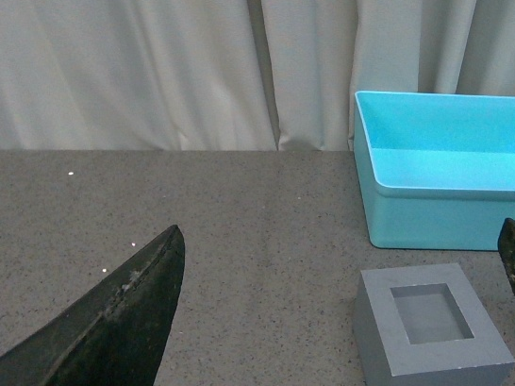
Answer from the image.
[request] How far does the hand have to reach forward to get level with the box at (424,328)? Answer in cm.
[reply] approximately 11.3cm
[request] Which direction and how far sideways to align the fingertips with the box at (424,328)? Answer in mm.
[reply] 88mm right
